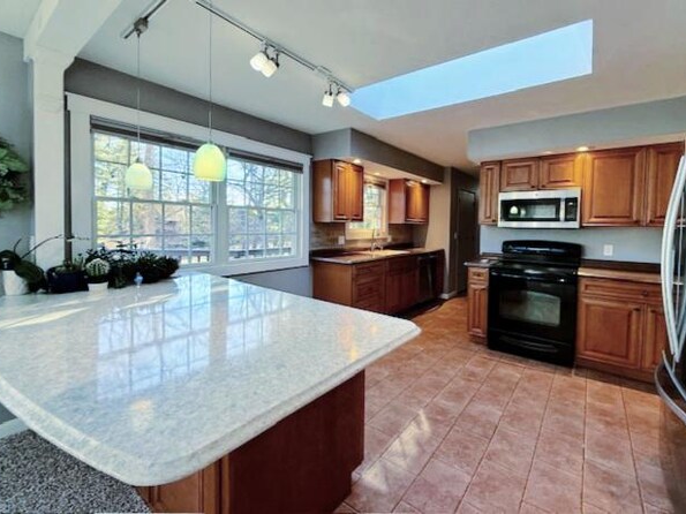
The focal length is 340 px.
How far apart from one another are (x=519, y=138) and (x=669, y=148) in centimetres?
124

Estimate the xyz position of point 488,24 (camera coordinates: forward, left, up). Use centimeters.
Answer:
(189, -81, 129)

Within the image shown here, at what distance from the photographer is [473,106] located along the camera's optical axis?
3.03 m

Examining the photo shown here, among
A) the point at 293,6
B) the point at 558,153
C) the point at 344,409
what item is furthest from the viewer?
the point at 558,153

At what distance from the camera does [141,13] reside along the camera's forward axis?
190 cm

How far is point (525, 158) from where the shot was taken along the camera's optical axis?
372cm

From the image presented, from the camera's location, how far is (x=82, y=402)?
0.86 m

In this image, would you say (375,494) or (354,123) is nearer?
(375,494)

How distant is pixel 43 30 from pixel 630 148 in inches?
177

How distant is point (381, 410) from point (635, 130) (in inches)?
125

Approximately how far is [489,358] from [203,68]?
3614 mm

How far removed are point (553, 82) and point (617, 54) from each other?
16.4 inches

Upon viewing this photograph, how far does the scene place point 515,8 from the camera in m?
1.74

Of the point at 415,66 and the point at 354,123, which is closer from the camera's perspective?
the point at 415,66

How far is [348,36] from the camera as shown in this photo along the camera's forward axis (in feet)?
6.76

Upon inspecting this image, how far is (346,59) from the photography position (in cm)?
232

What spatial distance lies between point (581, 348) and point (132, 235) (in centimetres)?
412

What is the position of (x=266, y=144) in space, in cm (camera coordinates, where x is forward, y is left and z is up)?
(374, 82, 122)

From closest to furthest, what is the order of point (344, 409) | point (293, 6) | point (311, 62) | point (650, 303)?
1. point (344, 409)
2. point (293, 6)
3. point (311, 62)
4. point (650, 303)

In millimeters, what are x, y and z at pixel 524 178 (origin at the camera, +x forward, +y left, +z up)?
(3749, -2008, 874)

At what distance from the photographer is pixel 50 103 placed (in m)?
2.18

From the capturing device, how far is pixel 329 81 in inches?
101
